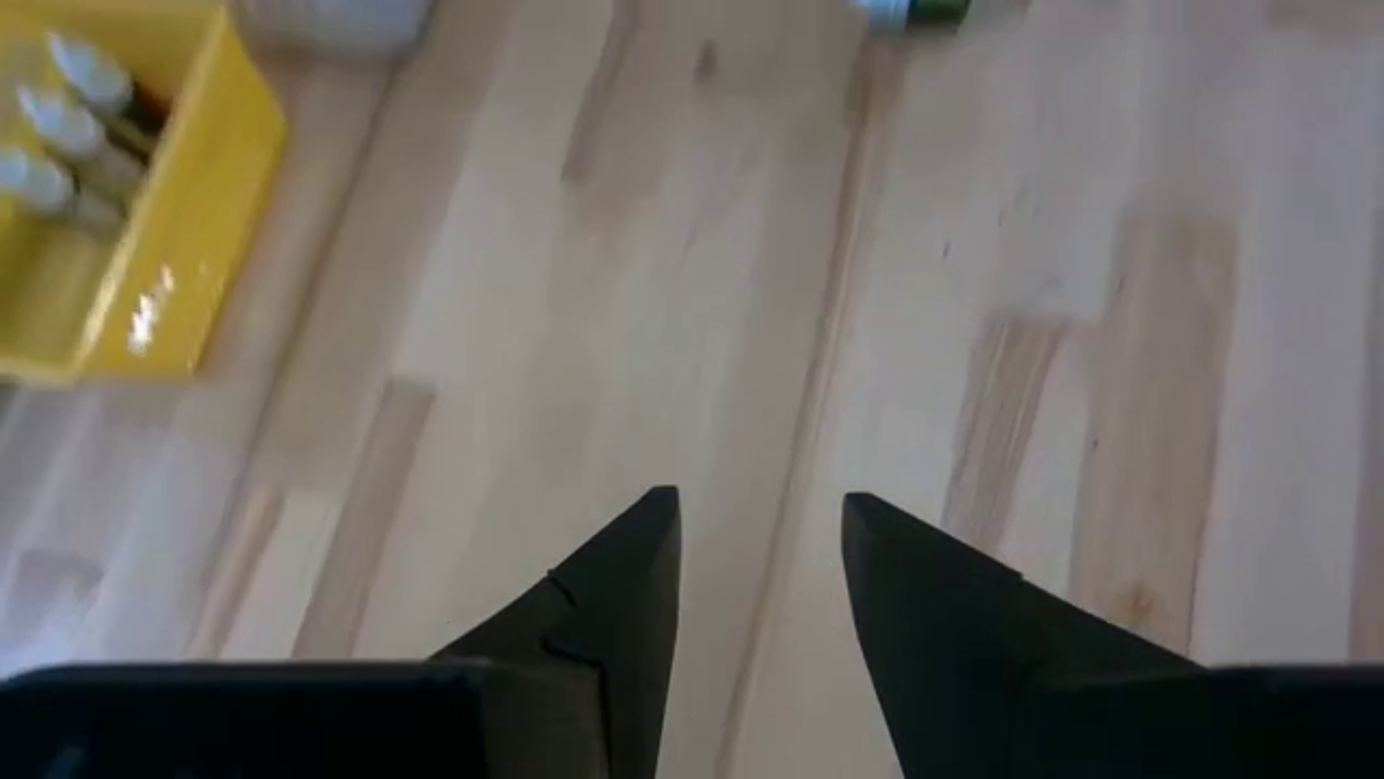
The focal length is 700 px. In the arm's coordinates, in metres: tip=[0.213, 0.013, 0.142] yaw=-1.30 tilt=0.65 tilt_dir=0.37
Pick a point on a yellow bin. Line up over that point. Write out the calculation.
Yellow bin: at (109, 306)
Going straight down, the gripper lands at: (760, 571)
Offset right in the image ~ -0.221 m
Offset up in the image ~ 0.087 m
Image right, in the arm's axes = (cos(yaw), sin(yaw)) = (cos(-1.30), sin(-1.30)) = (0.267, -0.964)
Image up, in the arm's axes = (-sin(yaw), cos(yaw)) = (0.964, 0.267)
Move = offset right * image right + offset up * image up = -0.221 * (0.267, -0.964) + 0.087 * (0.964, 0.267) = (0.025, 0.236) m
Goal = tip + move = (0.213, 0.013) + (0.025, 0.236) = (0.238, 0.249) m
Length of the move = sqrt(0.025**2 + 0.236**2) = 0.237 m
Lined up before moving (within 0.02 m)? 0.237 >= 0.02, so no
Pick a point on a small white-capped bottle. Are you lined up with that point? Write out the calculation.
Small white-capped bottle: at (40, 185)
Going straight down, the gripper lands at: (760, 571)
Offset right in the image ~ -0.281 m
Offset up in the image ~ 0.150 m
Image right, in the arm's axes = (cos(yaw), sin(yaw)) = (cos(-1.30), sin(-1.30)) = (0.267, -0.964)
Image up, in the arm's axes = (-sin(yaw), cos(yaw)) = (0.964, 0.267)
Move = offset right * image right + offset up * image up = -0.281 * (0.267, -0.964) + 0.150 * (0.964, 0.267) = (0.070, 0.311) m
Goal = tip + move = (0.213, 0.013) + (0.070, 0.311) = (0.283, 0.324) m
Length of the move = sqrt(0.070**2 + 0.311**2) = 0.319 m
Lined up (within 0.02 m)? 0.319 >= 0.02, so no
